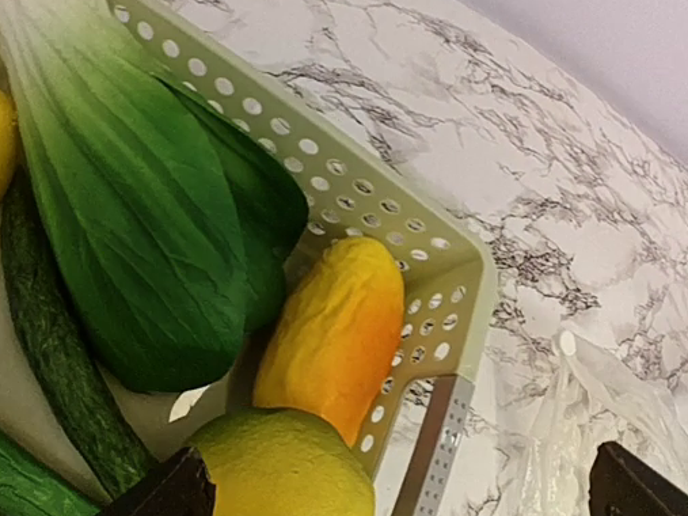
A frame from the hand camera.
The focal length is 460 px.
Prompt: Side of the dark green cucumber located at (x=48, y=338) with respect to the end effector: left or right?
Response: Left.

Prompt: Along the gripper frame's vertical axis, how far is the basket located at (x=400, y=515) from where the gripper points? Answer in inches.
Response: Down: 2.6 in.

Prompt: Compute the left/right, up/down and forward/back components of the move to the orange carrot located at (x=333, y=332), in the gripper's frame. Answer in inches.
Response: Left: 1.0 in, down: 0.9 in, forward: 3.5 in.

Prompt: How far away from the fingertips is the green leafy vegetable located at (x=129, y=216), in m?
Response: About 0.120 m.

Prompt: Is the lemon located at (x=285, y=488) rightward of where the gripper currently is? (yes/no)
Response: No.

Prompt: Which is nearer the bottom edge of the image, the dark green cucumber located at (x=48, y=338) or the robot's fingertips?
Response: The robot's fingertips.

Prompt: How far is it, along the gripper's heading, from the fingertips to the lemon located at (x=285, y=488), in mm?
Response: About 17 mm.

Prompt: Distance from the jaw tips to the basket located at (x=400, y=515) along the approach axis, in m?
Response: About 0.030 m.

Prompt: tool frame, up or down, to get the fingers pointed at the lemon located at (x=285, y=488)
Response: Down.

